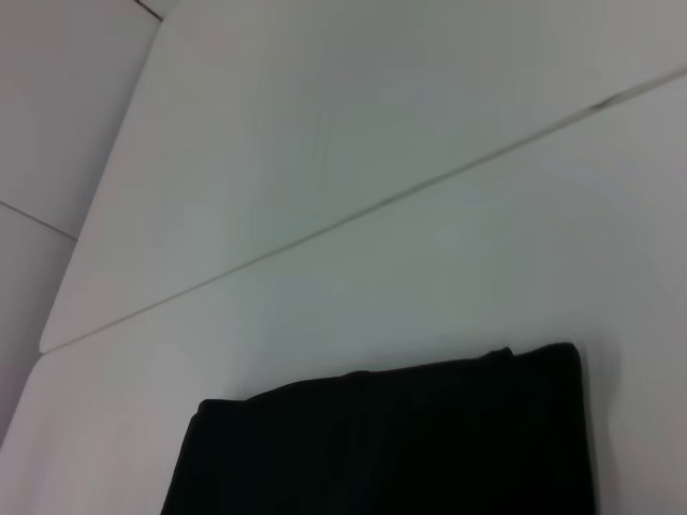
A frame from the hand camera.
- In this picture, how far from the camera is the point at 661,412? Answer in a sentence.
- That's 24.1 centimetres.
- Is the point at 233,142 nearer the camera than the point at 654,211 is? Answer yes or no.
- No
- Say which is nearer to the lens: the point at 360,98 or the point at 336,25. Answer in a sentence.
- The point at 360,98 is closer to the camera.
